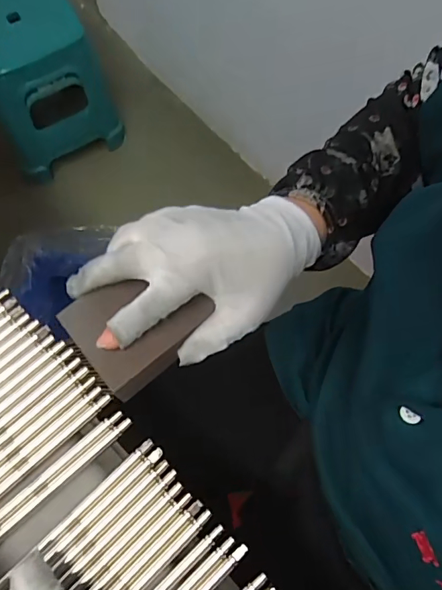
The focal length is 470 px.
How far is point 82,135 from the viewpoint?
1.22 m

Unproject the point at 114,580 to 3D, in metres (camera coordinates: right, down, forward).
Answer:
(-0.062, 0.166, 0.253)

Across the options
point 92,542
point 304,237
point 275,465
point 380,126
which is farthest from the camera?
point 275,465

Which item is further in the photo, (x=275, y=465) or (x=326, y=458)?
(x=275, y=465)

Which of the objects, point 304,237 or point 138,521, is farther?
point 304,237

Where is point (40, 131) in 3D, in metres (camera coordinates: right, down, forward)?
(-0.424, -0.370, 1.136)

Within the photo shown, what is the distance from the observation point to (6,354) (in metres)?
0.30

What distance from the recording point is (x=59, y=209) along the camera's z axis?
163.1cm

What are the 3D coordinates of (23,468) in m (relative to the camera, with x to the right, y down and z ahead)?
(-0.122, 0.108, 0.275)

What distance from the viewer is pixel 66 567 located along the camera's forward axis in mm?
254

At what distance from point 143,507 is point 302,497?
0.21m

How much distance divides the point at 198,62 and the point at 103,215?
23.34 inches

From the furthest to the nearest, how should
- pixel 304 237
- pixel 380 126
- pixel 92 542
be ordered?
pixel 380 126 > pixel 304 237 > pixel 92 542

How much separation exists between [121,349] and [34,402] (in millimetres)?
68

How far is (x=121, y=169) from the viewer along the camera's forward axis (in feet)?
5.21

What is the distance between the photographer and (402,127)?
34.6 centimetres

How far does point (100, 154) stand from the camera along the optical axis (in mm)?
1494

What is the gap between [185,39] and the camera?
141.5 centimetres

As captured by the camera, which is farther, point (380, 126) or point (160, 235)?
point (380, 126)

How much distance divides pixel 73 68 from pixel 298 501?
1.03 metres

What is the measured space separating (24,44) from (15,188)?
0.55 m

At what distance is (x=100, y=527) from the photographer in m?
0.26

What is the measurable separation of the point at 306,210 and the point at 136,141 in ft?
4.24
